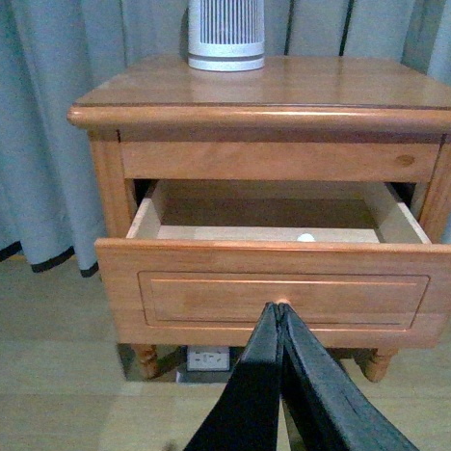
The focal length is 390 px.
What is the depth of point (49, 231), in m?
0.883
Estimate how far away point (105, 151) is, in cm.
44.1
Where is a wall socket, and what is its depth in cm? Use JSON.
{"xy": [208, 358], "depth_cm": 69.6}
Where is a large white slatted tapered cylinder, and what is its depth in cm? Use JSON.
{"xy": [225, 34], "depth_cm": 57.2}
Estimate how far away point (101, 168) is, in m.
0.452
